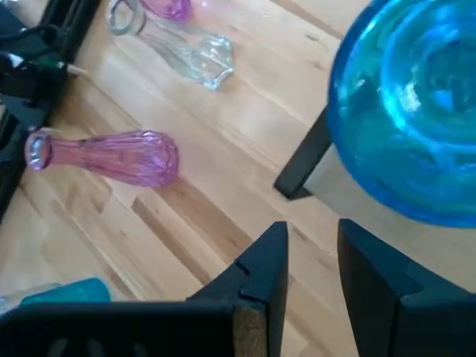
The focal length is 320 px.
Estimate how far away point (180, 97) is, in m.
0.396
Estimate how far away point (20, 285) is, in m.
0.522
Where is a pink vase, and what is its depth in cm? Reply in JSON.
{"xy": [133, 157], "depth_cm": 35.2}
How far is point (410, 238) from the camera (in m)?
0.157
